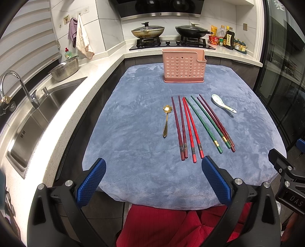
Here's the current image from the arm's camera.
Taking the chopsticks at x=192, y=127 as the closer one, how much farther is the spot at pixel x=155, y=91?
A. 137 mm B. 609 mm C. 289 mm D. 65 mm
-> A
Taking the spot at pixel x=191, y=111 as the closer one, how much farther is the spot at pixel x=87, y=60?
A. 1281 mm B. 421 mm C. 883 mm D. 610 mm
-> B
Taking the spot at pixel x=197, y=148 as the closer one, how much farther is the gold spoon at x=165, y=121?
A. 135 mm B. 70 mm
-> B
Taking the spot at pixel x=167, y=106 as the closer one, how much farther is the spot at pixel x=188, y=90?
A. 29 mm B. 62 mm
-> B
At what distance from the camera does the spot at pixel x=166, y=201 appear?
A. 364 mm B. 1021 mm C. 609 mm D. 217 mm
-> D
